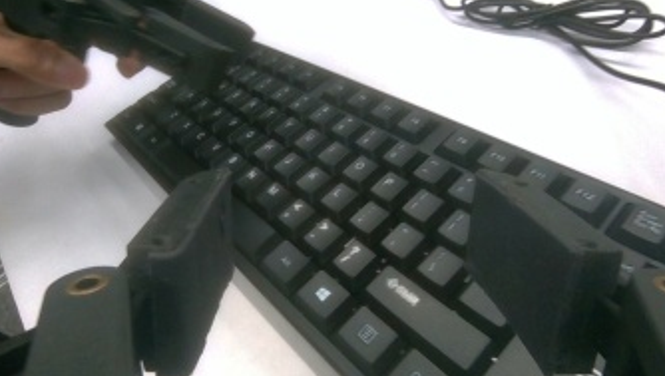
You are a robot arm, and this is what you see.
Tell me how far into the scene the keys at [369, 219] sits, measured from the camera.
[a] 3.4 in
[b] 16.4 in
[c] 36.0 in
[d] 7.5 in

d

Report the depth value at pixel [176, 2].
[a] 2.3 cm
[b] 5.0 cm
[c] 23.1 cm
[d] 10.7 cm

c

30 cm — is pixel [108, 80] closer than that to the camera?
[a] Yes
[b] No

b

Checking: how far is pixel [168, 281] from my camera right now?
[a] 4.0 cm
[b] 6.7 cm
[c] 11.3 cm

b

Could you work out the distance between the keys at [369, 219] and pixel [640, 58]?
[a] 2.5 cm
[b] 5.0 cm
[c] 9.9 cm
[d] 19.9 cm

d

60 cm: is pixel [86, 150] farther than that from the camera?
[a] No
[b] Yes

a

